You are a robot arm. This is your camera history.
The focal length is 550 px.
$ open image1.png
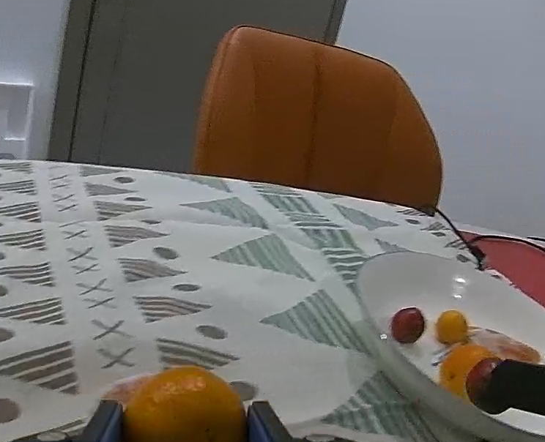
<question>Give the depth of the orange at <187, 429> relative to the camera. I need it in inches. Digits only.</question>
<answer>4.8</answer>
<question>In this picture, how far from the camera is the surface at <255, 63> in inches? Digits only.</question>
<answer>31.1</answer>
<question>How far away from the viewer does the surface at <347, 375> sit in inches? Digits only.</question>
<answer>12.6</answer>
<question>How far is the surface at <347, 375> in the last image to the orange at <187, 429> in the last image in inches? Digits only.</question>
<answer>8.3</answer>
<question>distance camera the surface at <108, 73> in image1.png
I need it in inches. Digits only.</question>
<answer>62.9</answer>
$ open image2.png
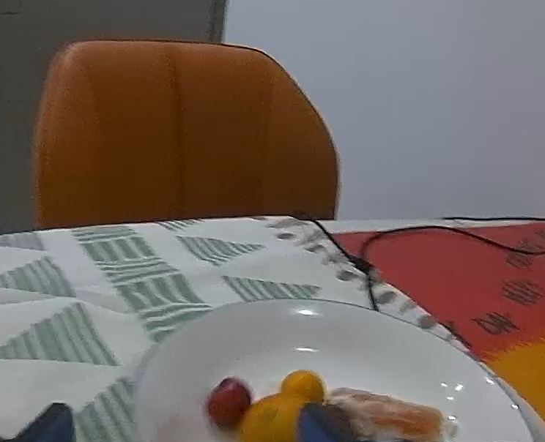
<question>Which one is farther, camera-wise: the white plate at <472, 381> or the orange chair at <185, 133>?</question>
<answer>orange chair</answer>
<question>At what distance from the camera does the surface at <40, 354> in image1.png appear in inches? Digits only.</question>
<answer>9.8</answer>
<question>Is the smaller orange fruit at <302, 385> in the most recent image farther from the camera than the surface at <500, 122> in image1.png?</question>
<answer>No.</answer>
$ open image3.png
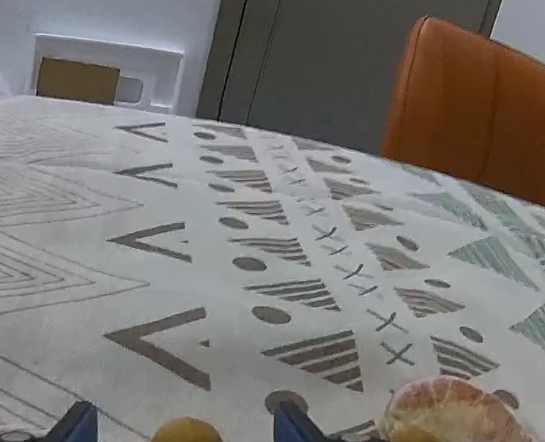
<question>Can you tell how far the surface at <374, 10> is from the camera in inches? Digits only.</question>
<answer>63.5</answer>
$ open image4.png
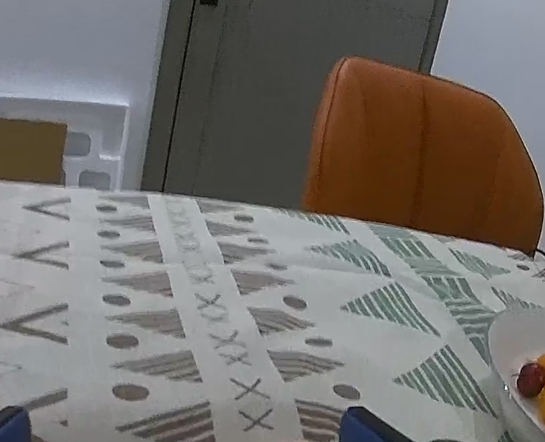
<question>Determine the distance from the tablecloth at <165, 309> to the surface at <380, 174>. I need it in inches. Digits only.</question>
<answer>21.2</answer>
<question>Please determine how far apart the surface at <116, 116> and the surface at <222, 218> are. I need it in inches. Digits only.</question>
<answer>48.3</answer>
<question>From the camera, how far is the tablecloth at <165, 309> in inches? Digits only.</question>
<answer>13.3</answer>
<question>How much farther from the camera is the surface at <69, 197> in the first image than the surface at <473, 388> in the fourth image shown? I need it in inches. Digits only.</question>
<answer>3.7</answer>
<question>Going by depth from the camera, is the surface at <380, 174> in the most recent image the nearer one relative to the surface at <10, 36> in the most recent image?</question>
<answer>Yes.</answer>
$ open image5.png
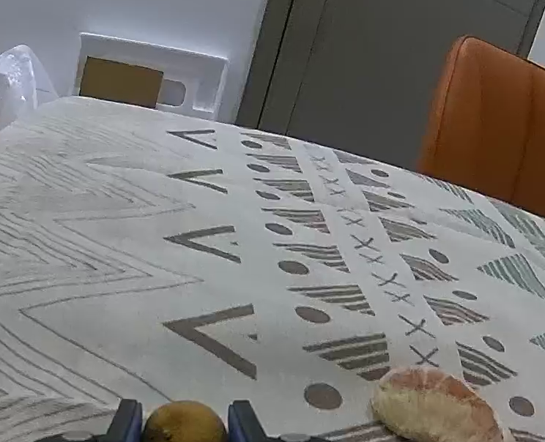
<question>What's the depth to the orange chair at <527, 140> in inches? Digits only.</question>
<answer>32.8</answer>
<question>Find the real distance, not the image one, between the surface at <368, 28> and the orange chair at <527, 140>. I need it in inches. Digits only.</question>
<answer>36.2</answer>
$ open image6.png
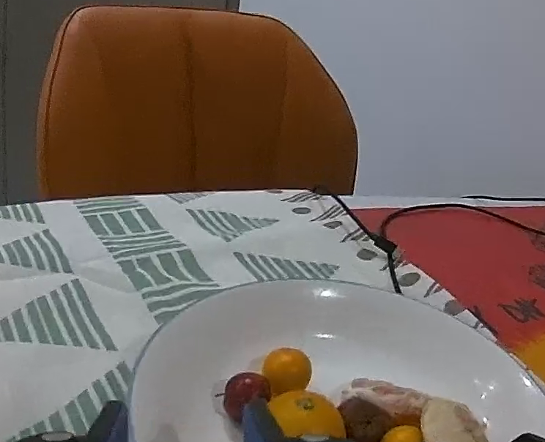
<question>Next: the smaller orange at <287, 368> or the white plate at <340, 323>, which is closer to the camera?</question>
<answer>smaller orange</answer>
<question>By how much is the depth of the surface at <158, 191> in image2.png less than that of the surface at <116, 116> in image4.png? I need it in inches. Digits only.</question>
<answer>33.3</answer>
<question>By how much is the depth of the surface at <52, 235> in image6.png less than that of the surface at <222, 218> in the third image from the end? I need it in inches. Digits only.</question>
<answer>4.5</answer>
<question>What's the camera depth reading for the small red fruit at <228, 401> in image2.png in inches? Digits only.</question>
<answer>10.3</answer>
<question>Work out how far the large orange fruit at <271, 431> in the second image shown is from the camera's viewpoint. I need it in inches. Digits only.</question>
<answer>9.3</answer>
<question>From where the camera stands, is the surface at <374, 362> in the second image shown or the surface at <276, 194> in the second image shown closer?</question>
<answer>surface at <374, 362> in the second image shown</answer>
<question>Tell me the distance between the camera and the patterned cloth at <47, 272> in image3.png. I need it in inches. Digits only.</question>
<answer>9.3</answer>
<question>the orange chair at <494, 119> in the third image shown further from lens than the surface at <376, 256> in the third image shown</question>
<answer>Yes.</answer>
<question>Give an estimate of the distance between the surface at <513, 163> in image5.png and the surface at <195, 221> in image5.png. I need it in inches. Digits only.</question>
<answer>26.6</answer>
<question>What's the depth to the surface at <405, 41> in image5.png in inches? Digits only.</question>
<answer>64.9</answer>
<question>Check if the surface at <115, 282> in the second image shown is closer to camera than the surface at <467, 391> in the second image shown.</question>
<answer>No.</answer>
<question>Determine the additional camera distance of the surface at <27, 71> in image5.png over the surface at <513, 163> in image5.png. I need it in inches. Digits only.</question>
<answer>22.7</answer>
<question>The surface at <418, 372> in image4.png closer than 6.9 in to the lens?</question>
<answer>No.</answer>
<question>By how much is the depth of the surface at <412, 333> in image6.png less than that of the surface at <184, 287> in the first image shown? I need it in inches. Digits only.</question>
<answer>2.3</answer>
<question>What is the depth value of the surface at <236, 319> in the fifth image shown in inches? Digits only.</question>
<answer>9.9</answer>
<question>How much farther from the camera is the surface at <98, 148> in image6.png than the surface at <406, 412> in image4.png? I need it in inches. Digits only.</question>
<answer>12.4</answer>
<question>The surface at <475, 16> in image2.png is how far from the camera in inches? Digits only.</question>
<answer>36.5</answer>
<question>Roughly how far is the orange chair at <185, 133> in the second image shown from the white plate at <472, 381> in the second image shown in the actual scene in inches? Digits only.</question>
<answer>23.2</answer>
